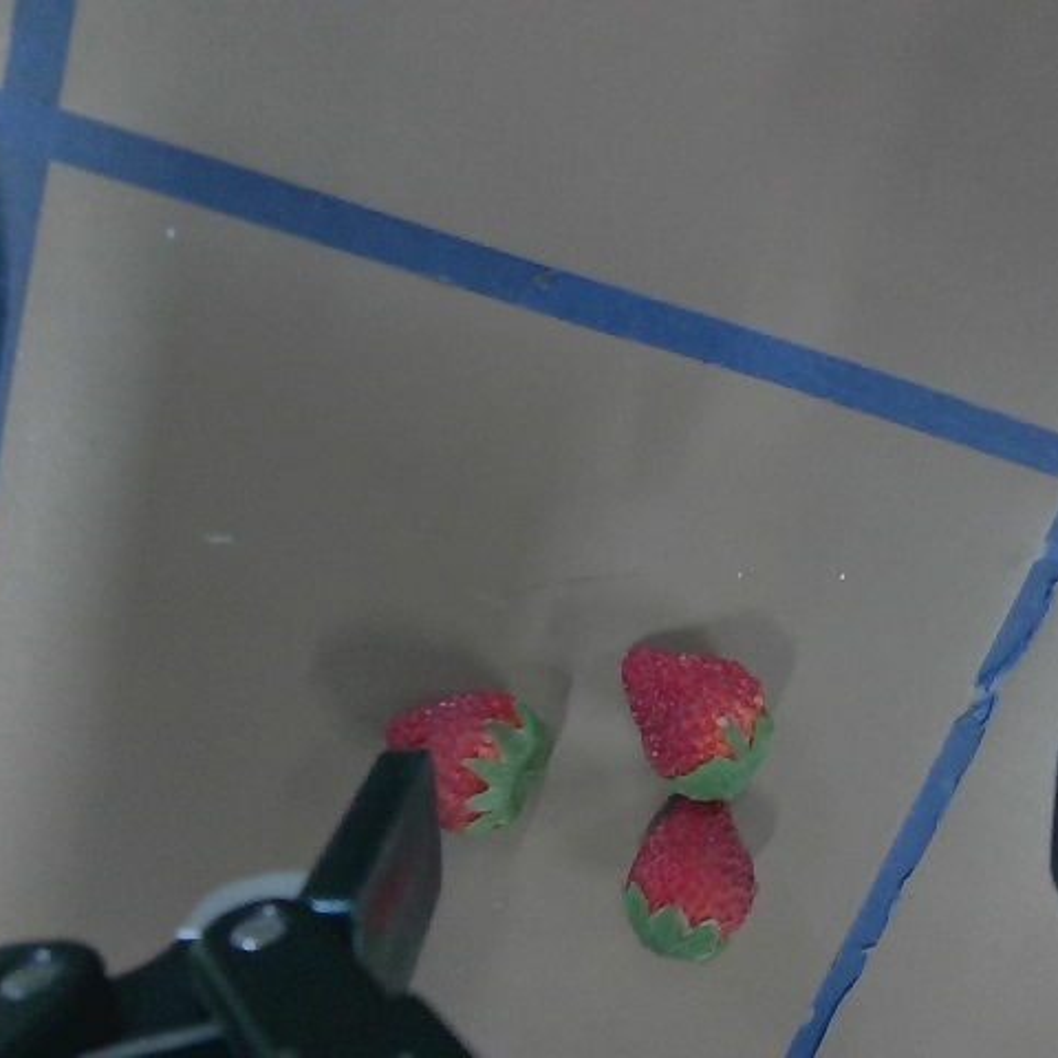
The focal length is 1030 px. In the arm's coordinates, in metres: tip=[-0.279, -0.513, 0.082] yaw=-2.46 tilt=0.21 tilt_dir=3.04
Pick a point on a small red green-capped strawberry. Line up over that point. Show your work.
Small red green-capped strawberry: at (486, 739)
Spot straight below the gripper: (668, 563)
Offset right in the picture: about -0.044 m
Offset up in the picture: about -0.029 m
Picture right, in the arm's axes = (cos(yaw), sin(yaw)) = (cos(-2.46), sin(-2.46)) = (-0.777, -0.630)
Picture up, in the arm's axes = (-sin(yaw), cos(yaw)) = (0.630, -0.777)
Move = offset right * picture right + offset up * picture up = -0.044 * (-0.777, -0.630) + (-0.029) * (0.630, -0.777) = (0.016, 0.050) m
Goal = tip + move = (-0.279, -0.513) + (0.016, 0.050) = (-0.263, -0.463) m
Distance to move = sqrt(0.016^2 + 0.050^2) = 0.052 m
Already lined up (within 0.02 m)? 0.052 >= 0.02, so no
